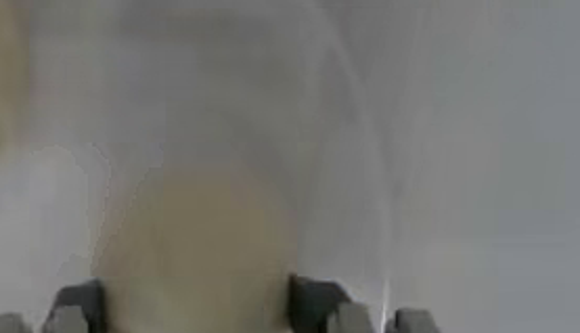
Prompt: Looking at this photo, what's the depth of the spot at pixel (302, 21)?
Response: 23.3 centimeters.

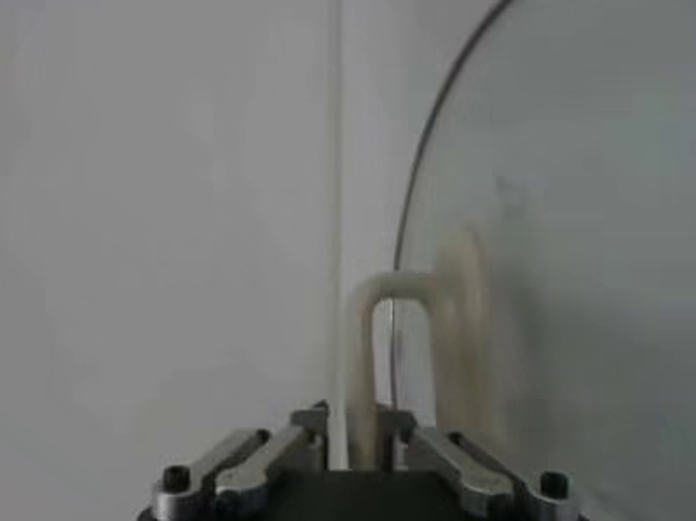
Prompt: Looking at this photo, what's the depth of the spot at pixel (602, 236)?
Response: 17.0 centimeters.

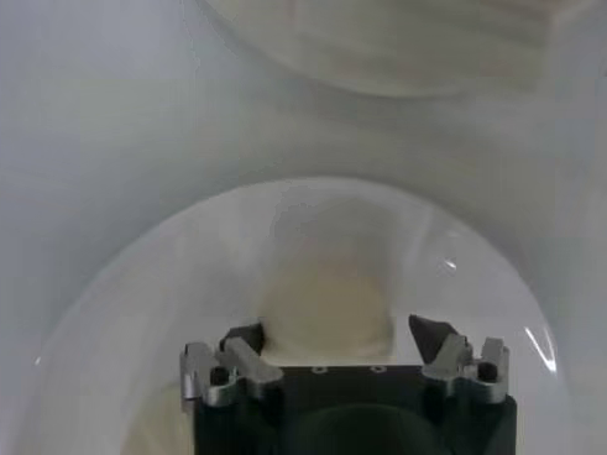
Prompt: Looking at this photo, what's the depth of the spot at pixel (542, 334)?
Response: 24.9 centimeters.

